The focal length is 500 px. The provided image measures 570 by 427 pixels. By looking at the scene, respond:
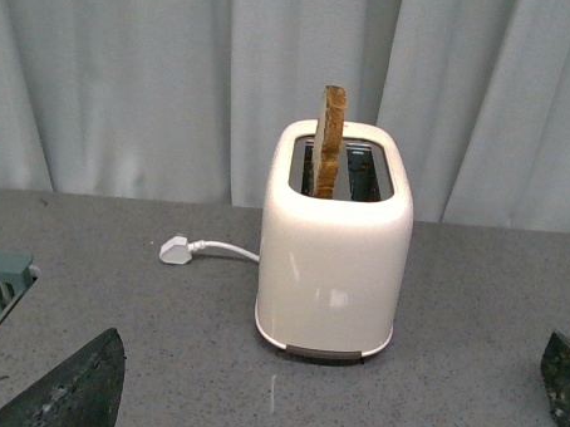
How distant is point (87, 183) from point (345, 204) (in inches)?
19.36

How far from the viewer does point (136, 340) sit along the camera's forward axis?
1.584 ft

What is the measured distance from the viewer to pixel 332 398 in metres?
0.433

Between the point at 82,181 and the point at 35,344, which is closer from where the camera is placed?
the point at 35,344

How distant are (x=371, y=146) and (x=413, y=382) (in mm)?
236

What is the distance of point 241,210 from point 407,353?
33.1 centimetres

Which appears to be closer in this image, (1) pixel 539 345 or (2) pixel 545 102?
(1) pixel 539 345

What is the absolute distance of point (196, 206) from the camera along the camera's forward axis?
0.729 metres

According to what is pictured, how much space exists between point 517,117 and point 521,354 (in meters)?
0.301

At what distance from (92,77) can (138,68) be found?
6.8cm

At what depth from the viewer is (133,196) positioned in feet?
2.473

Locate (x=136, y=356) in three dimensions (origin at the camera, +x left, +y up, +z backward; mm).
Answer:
(142, -136, -466)

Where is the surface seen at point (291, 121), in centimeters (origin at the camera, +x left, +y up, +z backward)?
(-0.9, 12.0, -67.4)

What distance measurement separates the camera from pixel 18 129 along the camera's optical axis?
70.4cm

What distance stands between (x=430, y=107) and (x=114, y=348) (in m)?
0.616

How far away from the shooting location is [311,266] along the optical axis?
16.39 inches

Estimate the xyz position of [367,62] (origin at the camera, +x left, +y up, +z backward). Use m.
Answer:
(-0.103, 0.189, -0.646)

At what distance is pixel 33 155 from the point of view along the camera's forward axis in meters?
0.726

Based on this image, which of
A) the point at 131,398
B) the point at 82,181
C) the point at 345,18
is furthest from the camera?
the point at 82,181

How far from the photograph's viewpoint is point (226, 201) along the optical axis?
74.8 centimetres

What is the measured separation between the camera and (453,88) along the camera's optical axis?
2.109 ft

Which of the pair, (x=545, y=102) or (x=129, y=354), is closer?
(x=129, y=354)

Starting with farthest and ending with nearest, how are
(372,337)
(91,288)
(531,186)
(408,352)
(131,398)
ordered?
1. (531,186)
2. (91,288)
3. (408,352)
4. (372,337)
5. (131,398)
